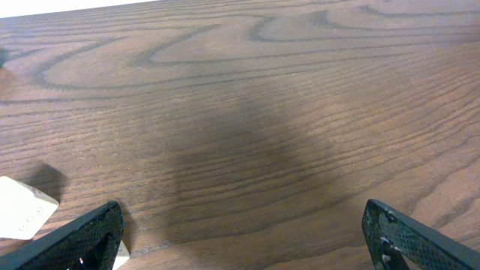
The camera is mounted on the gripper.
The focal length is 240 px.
How far sideways must you move the gripper to be aligned with the cube near 27,205?
A. 0.142 m to the right
B. 0.142 m to the left
B.
How far past the fingertips, in the pointing direction, is the cube near 27,205?
A. 0.026 m
B. 0.054 m
B.
